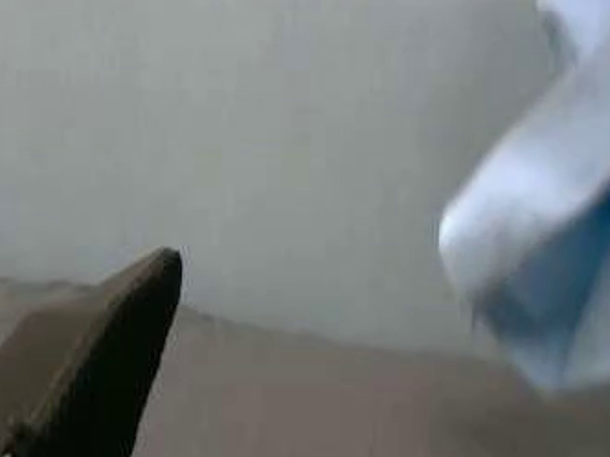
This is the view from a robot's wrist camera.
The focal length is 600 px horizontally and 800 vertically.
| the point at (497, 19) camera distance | 41 cm. |
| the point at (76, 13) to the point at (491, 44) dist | 35 cm. |
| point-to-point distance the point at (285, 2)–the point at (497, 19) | 16 cm. |
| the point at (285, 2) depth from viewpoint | 47 cm. |
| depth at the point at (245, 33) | 50 cm. |
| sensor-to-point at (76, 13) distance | 53 cm. |
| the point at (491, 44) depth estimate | 43 cm. |
